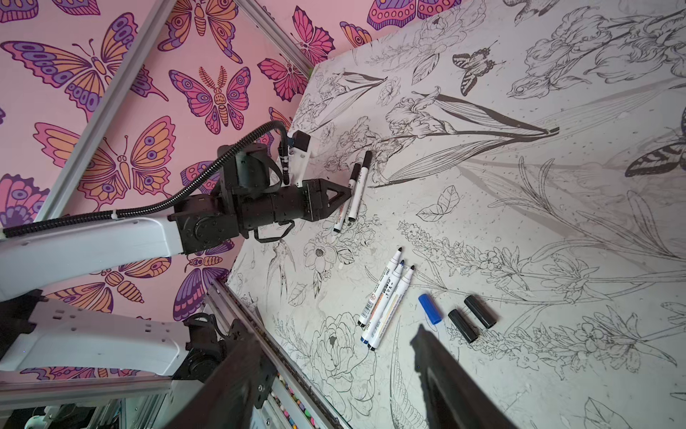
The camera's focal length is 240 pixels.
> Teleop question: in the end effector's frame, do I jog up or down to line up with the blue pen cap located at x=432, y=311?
down
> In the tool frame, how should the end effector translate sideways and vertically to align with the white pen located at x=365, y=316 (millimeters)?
46 mm to the right, 207 mm down
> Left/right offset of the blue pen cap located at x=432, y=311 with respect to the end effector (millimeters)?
124 mm to the right
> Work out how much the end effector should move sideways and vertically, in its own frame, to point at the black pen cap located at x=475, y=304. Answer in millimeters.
162 mm to the right, 129 mm down
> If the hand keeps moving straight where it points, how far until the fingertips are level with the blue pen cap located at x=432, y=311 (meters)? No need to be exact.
0.15 m
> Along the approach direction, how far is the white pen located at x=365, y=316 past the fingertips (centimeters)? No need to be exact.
19 cm
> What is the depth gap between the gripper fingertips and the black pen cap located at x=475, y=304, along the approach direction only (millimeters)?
138 mm
